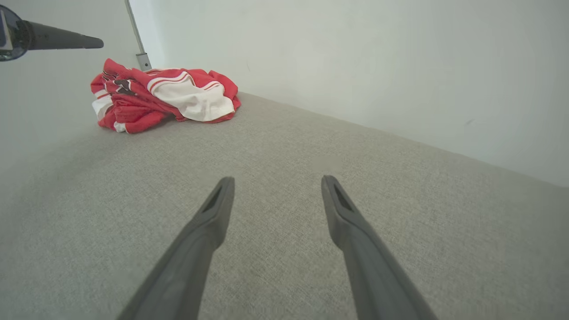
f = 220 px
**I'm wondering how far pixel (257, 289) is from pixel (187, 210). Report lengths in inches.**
4.1

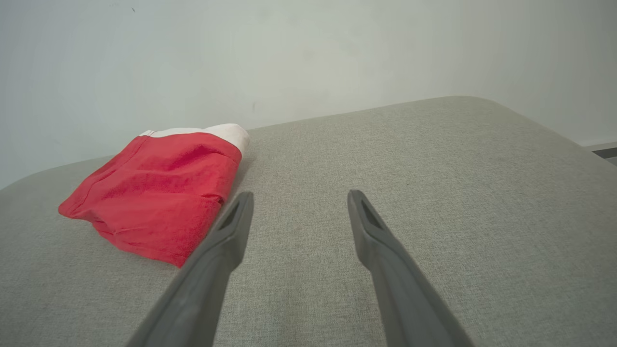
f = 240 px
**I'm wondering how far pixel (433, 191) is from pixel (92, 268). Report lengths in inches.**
13.5

